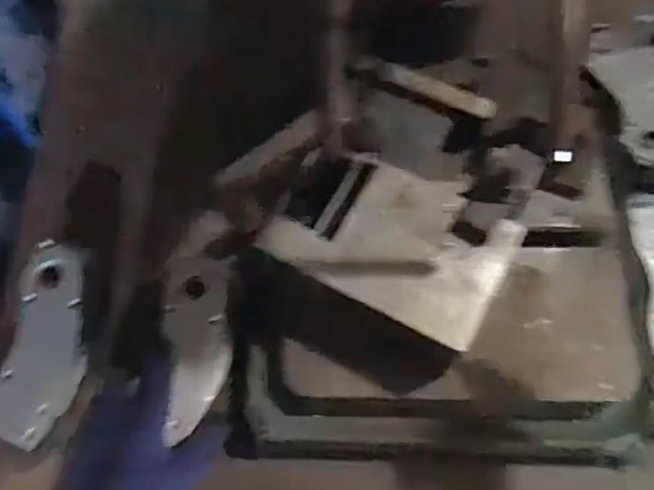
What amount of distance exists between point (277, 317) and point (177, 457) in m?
0.153

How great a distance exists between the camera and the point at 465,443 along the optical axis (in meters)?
0.607

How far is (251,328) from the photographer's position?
1.949 ft

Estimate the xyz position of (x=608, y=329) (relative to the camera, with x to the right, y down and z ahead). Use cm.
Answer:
(24.8, 7.5, 56.8)

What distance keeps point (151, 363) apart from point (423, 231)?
0.261 meters

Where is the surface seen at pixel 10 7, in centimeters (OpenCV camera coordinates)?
(-42.2, -31.7, 84.7)

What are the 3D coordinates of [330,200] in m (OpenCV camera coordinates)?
(0.002, -0.036, 0.521)

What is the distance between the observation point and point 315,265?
1.673 feet

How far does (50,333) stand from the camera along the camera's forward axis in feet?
1.860

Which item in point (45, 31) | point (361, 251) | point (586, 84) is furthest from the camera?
point (45, 31)

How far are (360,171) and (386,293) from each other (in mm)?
103

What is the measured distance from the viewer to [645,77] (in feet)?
2.175

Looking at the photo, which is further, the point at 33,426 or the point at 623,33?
the point at 623,33

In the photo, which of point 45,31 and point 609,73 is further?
point 45,31

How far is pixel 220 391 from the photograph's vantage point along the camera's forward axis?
1.874 ft

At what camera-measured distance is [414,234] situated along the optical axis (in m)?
0.510

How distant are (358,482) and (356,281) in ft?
0.721

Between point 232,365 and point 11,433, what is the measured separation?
0.198 metres

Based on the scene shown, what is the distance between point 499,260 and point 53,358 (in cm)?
39.6

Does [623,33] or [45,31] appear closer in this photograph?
[623,33]

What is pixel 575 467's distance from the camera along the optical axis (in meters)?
0.580

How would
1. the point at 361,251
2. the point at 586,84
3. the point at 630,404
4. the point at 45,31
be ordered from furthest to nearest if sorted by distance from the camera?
the point at 45,31
the point at 586,84
the point at 630,404
the point at 361,251

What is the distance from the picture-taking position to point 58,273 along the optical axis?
23.40 inches
